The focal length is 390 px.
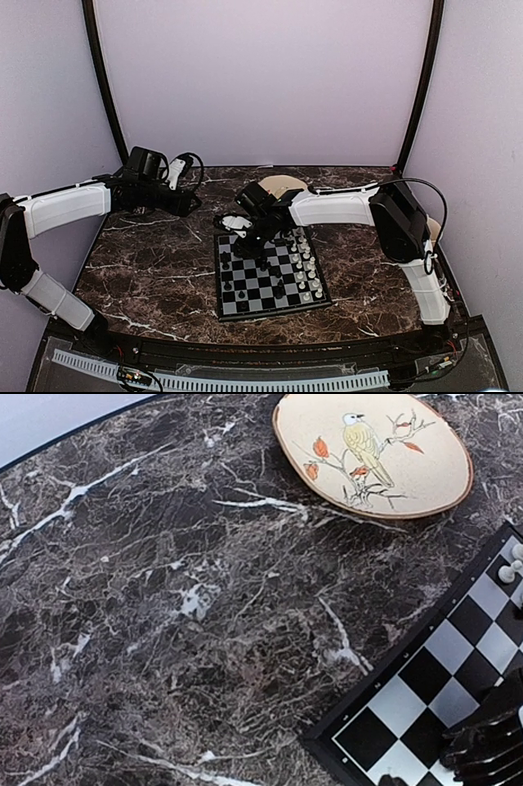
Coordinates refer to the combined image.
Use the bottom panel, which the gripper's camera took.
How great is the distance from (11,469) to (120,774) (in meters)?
0.33

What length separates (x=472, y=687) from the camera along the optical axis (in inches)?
9.76

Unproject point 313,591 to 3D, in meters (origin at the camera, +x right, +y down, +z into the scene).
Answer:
(0.039, 0.001, 0.294)

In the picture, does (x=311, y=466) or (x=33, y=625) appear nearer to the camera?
(x=33, y=625)

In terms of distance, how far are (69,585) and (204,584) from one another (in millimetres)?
112

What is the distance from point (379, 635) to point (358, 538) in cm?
8.6

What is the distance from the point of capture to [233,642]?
0.27 metres

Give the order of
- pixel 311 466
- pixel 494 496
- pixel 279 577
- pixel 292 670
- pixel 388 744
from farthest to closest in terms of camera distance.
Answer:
pixel 494 496 → pixel 311 466 → pixel 279 577 → pixel 292 670 → pixel 388 744

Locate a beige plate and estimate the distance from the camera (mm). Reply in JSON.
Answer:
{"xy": [371, 443], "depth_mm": 355}

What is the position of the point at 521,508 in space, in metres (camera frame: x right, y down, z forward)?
(0.283, -0.091, 0.351)

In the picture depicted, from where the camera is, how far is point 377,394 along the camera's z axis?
1.254 feet

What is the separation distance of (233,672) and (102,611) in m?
0.11

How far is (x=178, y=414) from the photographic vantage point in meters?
0.38

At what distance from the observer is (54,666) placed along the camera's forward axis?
0.843 ft

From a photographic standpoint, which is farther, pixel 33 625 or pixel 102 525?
pixel 102 525

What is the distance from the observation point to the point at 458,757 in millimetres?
126

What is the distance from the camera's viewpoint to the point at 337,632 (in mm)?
280

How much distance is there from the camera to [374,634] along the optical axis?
28.1 cm
